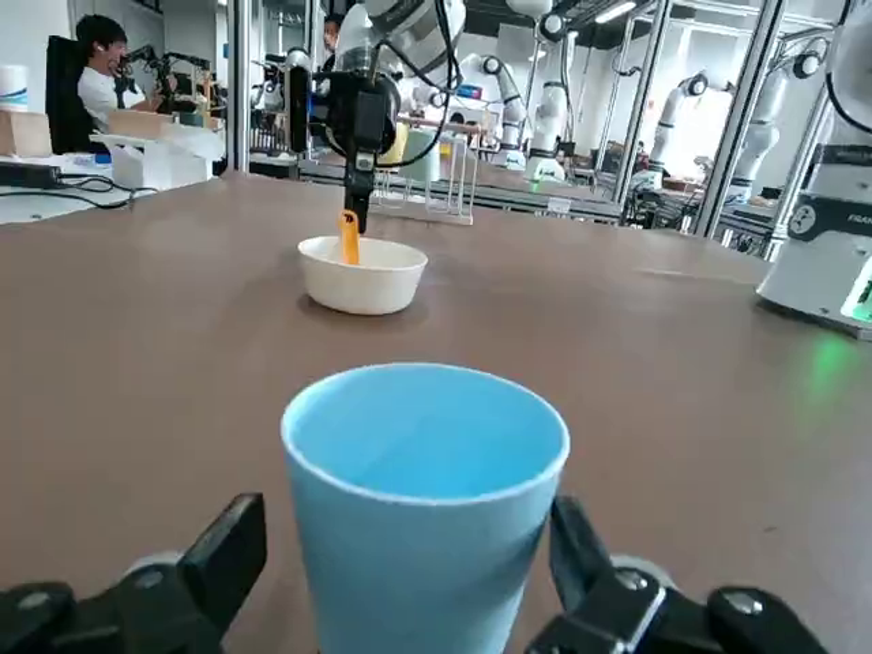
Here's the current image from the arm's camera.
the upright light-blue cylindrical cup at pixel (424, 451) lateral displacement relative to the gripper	0.3cm right
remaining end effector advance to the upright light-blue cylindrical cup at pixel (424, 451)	2.5cm
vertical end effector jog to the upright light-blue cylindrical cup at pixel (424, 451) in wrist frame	0.8cm up
